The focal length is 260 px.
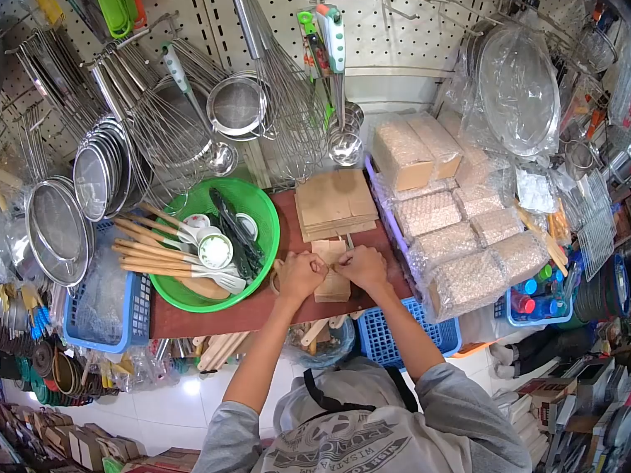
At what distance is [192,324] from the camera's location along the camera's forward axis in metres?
0.601

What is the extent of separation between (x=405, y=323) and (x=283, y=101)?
48.8 cm

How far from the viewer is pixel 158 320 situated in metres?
0.594

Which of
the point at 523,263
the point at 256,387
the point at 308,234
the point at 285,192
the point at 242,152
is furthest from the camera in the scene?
the point at 285,192

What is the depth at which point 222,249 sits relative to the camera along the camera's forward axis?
0.605 metres

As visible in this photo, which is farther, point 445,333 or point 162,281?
point 445,333

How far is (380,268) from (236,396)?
352mm

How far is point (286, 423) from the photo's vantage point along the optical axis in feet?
1.382

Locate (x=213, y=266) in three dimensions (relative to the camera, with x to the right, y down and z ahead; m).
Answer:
(-0.249, 0.074, 0.590)

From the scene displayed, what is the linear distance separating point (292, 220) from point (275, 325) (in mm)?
375

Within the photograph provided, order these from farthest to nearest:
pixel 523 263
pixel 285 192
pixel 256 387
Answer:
pixel 285 192
pixel 523 263
pixel 256 387

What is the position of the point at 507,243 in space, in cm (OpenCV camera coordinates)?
(40.0, 1.5, 41.9)

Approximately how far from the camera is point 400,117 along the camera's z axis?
52.7 centimetres

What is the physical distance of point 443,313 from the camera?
0.385 m

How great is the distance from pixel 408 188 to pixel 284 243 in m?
0.379

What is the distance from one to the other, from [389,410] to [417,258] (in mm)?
288

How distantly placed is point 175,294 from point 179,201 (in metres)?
0.266

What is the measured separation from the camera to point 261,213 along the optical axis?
2.097 feet

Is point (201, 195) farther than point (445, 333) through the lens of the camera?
No

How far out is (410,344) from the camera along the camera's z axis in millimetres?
412

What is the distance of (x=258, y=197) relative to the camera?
61.6 centimetres

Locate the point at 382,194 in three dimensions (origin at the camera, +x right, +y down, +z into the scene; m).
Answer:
(0.155, -0.096, 0.570)

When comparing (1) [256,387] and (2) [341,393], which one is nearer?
(1) [256,387]
